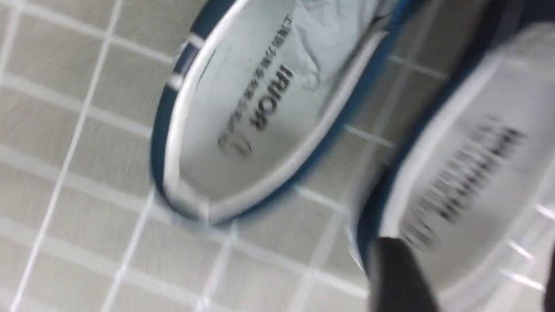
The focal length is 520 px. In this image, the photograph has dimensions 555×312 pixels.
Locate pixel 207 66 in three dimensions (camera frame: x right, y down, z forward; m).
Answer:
(-0.033, -0.042, 0.245)

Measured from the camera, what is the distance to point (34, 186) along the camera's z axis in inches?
11.36

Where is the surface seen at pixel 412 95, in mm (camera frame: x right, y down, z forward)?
(68, -31, 265)

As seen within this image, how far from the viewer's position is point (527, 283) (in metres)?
0.278

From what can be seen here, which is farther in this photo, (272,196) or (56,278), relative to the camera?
(56,278)

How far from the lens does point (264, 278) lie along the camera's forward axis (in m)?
0.286

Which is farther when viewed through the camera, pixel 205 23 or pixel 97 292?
pixel 97 292

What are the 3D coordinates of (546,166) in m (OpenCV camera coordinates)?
(0.104, 0.004, 0.205)

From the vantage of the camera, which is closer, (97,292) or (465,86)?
(465,86)

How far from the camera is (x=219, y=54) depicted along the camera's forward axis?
243mm

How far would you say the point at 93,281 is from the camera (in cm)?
29.4

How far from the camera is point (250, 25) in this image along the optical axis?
0.240m

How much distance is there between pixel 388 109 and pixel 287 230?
0.273 ft

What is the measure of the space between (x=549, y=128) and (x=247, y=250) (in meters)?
0.157

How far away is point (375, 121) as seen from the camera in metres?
0.269

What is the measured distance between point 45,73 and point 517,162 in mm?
233

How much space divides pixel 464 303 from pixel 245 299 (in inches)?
4.88

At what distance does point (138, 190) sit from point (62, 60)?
0.080 metres

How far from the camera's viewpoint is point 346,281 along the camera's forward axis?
283mm

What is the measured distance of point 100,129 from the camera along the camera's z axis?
28.0cm

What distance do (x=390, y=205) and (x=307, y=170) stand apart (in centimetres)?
3.6
